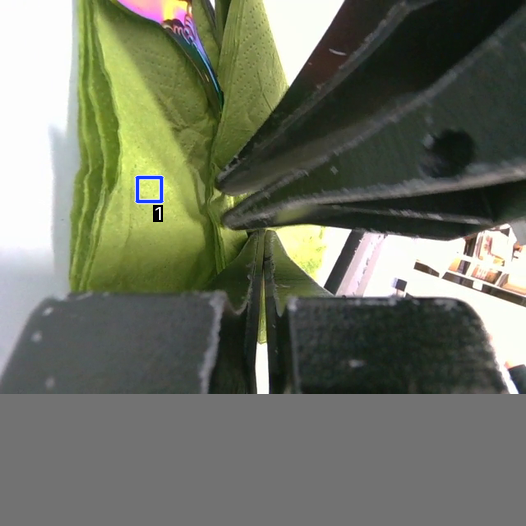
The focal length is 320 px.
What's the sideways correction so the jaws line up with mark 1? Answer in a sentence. The side-to-side move that centers the gripper on mark 1 is 1.1 inches left.
